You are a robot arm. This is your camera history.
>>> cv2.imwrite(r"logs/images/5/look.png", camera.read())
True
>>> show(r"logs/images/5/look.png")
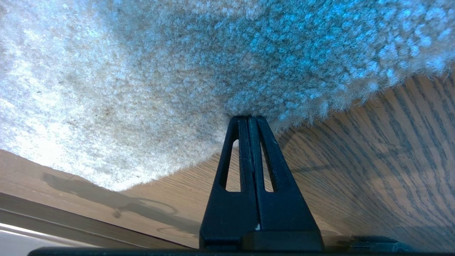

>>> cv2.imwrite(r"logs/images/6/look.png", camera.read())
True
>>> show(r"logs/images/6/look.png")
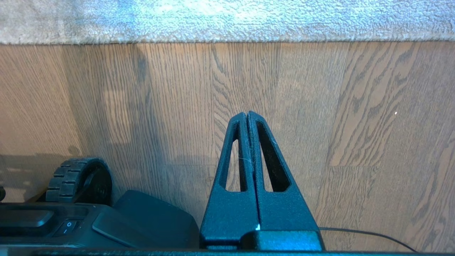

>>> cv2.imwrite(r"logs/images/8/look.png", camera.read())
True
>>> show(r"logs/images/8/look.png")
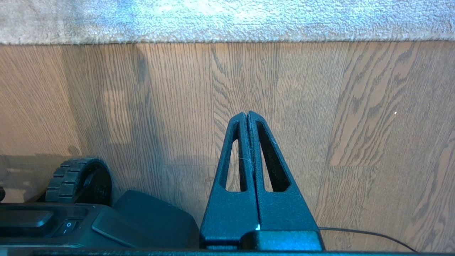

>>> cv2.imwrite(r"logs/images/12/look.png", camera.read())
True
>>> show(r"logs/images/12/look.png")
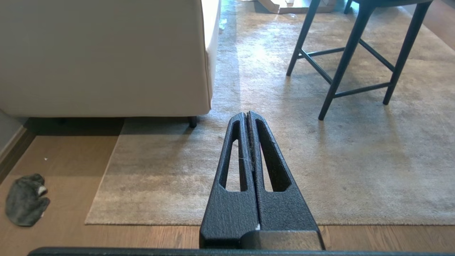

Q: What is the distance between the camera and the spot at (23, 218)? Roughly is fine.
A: Depth: 32 inches.
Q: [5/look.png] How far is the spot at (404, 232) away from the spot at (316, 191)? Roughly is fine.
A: 4 inches or so.
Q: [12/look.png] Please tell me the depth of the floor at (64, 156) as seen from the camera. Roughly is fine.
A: Roughly 39 inches from the viewpoint.
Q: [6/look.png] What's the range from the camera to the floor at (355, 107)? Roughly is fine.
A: Roughly 18 inches from the viewpoint.
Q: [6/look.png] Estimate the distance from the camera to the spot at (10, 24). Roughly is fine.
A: Maybe 16 inches.
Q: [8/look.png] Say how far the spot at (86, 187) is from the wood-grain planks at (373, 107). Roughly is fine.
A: About 23 inches apart.
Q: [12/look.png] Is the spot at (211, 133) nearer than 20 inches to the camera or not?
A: No.
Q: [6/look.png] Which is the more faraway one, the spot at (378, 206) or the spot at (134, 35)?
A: I'd go with the spot at (378, 206).
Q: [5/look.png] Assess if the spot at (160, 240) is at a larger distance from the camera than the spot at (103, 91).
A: Yes.
